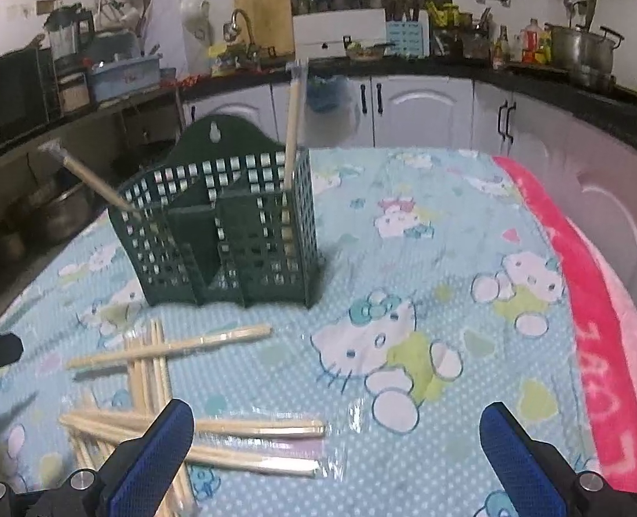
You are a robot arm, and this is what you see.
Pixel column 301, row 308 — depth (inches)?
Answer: Close to 12.0 inches.
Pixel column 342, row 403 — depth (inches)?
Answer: Close to 8.5 inches.
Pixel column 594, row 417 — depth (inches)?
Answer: Close to 6.6 inches.
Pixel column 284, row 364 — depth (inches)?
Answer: Close to 9.9 inches.
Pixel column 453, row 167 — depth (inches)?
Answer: Close to 22.5 inches.
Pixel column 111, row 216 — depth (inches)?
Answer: Close to 11.3 inches.
